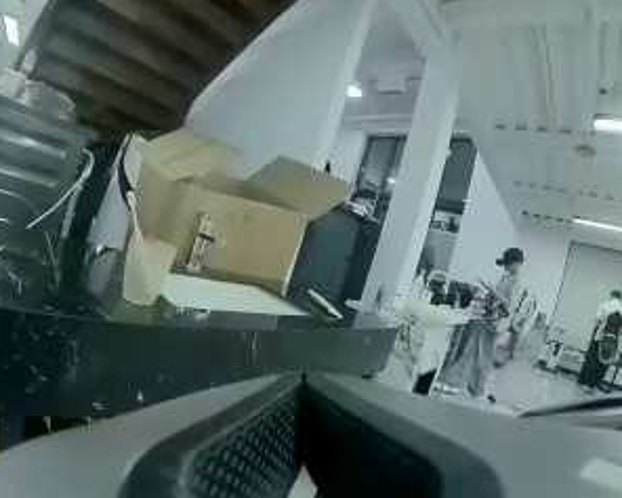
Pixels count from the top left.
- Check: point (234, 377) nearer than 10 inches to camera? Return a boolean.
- false
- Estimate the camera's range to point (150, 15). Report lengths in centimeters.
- 161.7 centimeters
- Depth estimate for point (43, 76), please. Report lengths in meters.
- 1.650 meters
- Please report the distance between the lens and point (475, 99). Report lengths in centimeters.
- 254.3 centimeters
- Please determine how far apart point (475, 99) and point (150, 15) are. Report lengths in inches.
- 107.3 inches
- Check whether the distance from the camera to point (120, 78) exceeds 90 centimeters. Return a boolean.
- true
